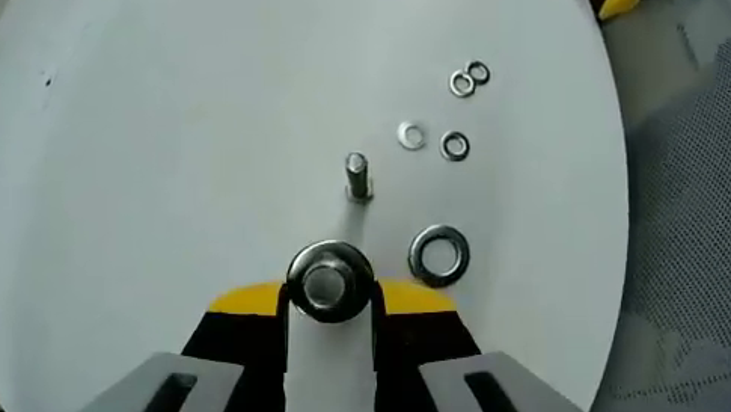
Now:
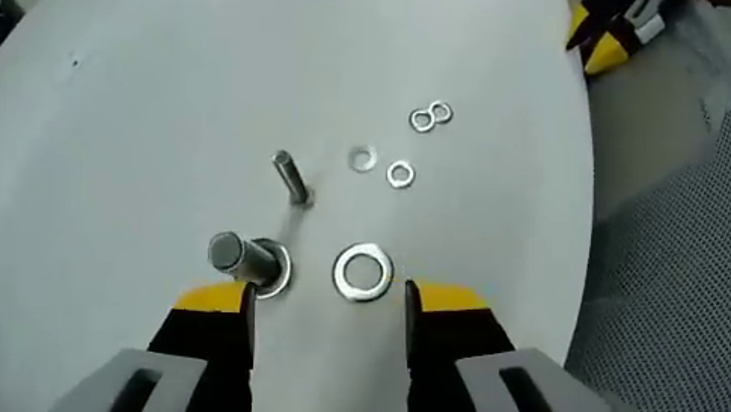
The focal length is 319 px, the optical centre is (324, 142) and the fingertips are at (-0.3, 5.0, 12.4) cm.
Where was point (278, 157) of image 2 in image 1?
[350, 162]
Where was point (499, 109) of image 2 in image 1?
[530, 63]
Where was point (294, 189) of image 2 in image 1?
[357, 186]
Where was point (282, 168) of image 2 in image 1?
[354, 172]
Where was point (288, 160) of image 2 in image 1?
[363, 163]
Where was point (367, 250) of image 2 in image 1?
[440, 233]
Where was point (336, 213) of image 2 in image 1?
[399, 198]
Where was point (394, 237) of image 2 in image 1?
[463, 215]
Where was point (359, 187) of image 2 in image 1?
[415, 167]
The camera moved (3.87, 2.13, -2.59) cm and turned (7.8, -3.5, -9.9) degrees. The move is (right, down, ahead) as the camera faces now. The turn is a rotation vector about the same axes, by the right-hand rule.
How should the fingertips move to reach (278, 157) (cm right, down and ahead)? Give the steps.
Same point in image 1: (350, 162)
Lens distortion: small
With the camera's turn undone = (350, 162) rotated by (-7.8, 3.5, 9.9) degrees = (363, 212)
Shift in x = 363 - 278 = 85 px
Pixels from centre = 363 - 324 = 39 px
Depth = (focal length × move right - pixels from centre × move ahead) / shift = (319 × 3.87 - 39 × (-2.59)) / 85 = (1234.53 - (-101.01)) / 85 = 1335.54 / 85 = 15.7 cm
Right of the camera = (x - centre x) × depth / focal length = (278 - 324) × 15.7 / 319 = -2.3 cm
Down from the camera = (y - centre y) × depth / focal length = (157 - 142) × 15.7 / 319 = 0.7 cm
Offset = (right, down, depth) - fingertips = (-2.3, 0.7, 15.7) - (-0.3, 5.0, 12.4) = (-2.0, -4.3, 3.3) cm
Would the fingertips close on that exact spot? no
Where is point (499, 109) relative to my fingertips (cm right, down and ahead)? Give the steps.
Same point in image 1: (530, 63)
Lens distortion: too large to triangulate
Depth by eye ≈ 22.4 cm
Right of the camera ≈ 13.9 cm
Down from the camera ≈ -2.6 cm
Offset = (right, down, depth) - fingertips = (13.9, -2.6, 22.4) - (-0.3, 5.0, 12.4) = (14.2, -7.6, 10.0) cm
Would the fingertips close on that exact spot? no
